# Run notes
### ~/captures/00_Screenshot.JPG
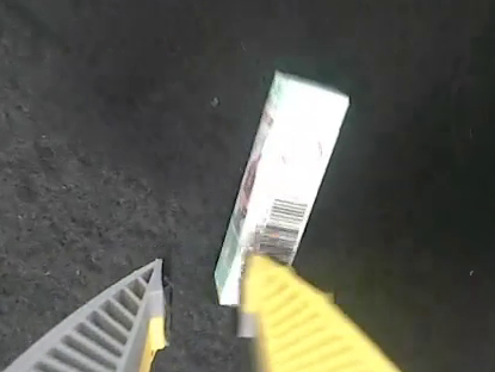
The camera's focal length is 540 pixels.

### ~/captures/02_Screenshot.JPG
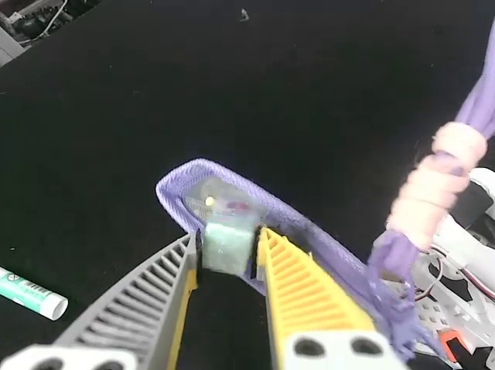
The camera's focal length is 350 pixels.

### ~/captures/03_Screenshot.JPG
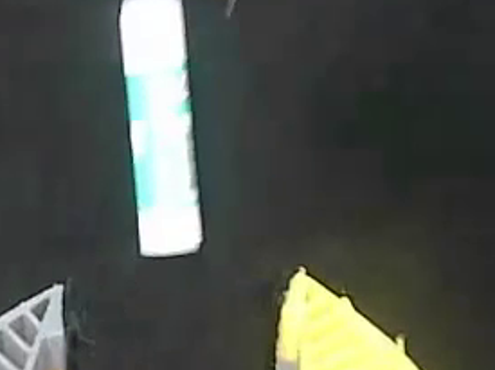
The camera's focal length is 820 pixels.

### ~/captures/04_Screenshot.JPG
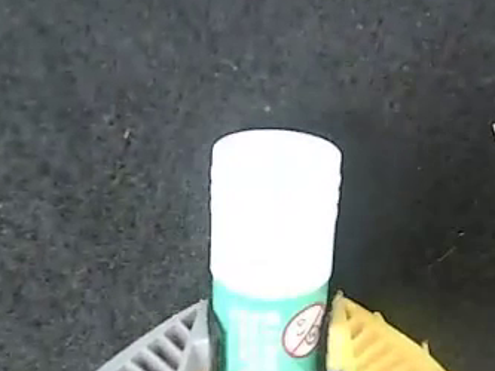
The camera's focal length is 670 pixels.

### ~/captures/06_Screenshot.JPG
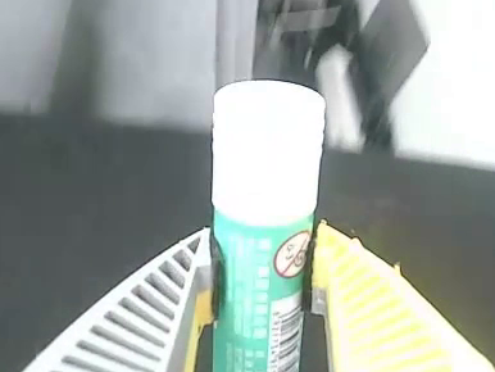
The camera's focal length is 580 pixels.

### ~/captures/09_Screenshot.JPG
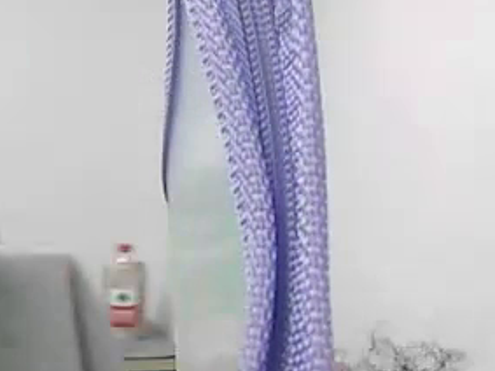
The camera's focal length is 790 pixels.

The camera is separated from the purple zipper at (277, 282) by 121 mm.
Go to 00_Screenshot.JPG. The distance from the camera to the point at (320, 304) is 112 mm.
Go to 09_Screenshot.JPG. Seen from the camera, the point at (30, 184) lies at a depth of 1935 mm.
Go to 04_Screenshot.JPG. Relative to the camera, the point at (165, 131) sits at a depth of 124 mm.
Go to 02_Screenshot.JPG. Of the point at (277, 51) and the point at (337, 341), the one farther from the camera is the point at (277, 51).
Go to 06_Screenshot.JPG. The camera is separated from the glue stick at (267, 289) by 125 mm.
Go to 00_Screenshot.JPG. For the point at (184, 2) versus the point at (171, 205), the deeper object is the point at (171, 205).
